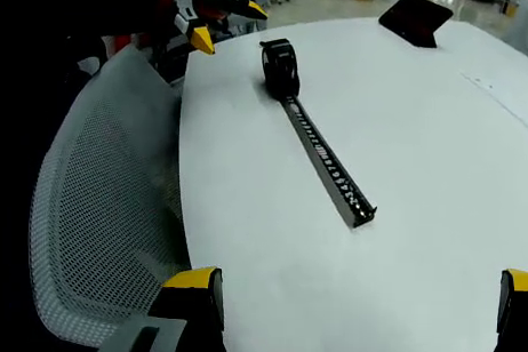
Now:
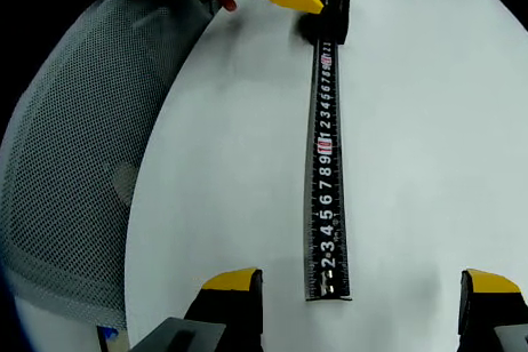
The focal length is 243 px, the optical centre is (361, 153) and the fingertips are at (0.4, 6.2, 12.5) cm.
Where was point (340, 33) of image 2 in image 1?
[294, 90]
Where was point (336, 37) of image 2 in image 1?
[293, 92]
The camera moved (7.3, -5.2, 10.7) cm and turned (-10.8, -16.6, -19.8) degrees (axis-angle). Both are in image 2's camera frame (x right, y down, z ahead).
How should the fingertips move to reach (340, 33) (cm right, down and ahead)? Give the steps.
Match in image 1: (294, 90)
Lens distortion: large, but it has little effect on this depth
With the camera's turn undone = (294, 90) rotated by (10.8, 16.6, 19.8) degrees = (397, 33)
Disparity in x = 397 - 340 = 57 px
Pixels from centre = 397 - 361 = 36 px
Depth = (focal length * move right - pixels from centre * move ahead) / disparity = (243 * 7.3 - 36 * 10.7) / 57 = (1773.9 - 385.2) / 57 = 1388.7 / 57 = 24.4 cm
Right of the camera ≈ -2.3 cm
Down from the camera ≈ -13.2 cm
Offset = (right, down, depth) - fingertips = (-2.3, -13.2, 24.4) - (0.4, 6.2, 12.5) = (-2.7, -19.4, 11.9) cm
Is that point where the fingertips would close? no
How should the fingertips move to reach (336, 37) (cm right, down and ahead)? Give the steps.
Match in image 1: (293, 92)
Lens distortion: small
With the camera's turn undone = (293, 92) rotated by (10.8, 16.6, 19.8) degrees = (395, 35)
Disparity in x = 395 - 336 = 59 px
Pixels from centre = 395 - 361 = 34 px
Depth = (focal length * move right - pixels from centre * move ahead) / disparity = (243 * 7.3 - 34 * 10.7) / 59 = (1773.9 - 363.8) / 59 = 1410.1 / 59 = 23.9 cm
Right of the camera ≈ -2.7 cm
Down from the camera ≈ -12.5 cm
Offset = (right, down, depth) - fingertips = (-2.7, -12.5, 23.9) - (0.4, 6.2, 12.5) = (-3.1, -18.7, 11.4) cm
Is that point where the fingertips would close? no
